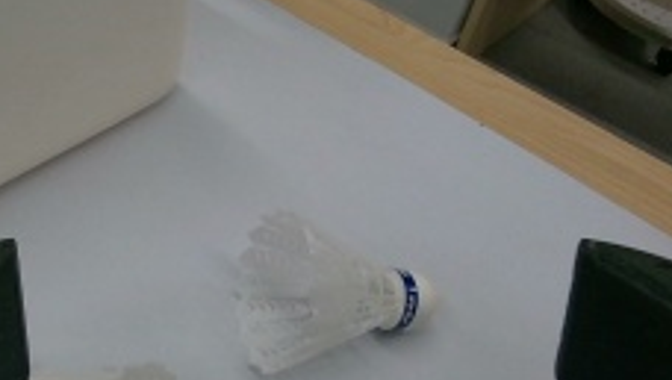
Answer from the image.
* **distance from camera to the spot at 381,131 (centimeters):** 37.9
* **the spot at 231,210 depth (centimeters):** 31.0
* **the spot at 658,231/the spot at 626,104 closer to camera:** spot at 658,231
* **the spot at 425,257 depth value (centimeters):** 31.7
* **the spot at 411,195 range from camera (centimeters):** 34.5
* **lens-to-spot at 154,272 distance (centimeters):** 27.3
